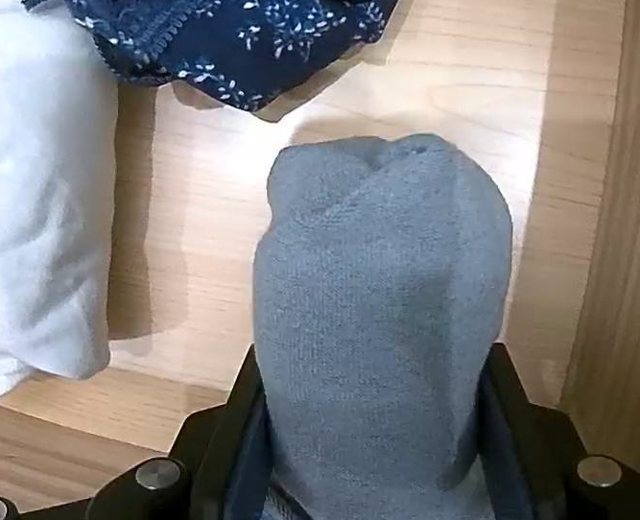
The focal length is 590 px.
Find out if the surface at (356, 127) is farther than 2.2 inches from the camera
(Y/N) Y
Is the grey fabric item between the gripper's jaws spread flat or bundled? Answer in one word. Bundled
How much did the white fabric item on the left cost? I can't tell its price from the photo.
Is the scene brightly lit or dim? Brightly lit
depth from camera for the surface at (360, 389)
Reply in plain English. 3.8 inches from the camera.
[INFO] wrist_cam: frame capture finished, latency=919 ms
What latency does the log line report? 919 ms
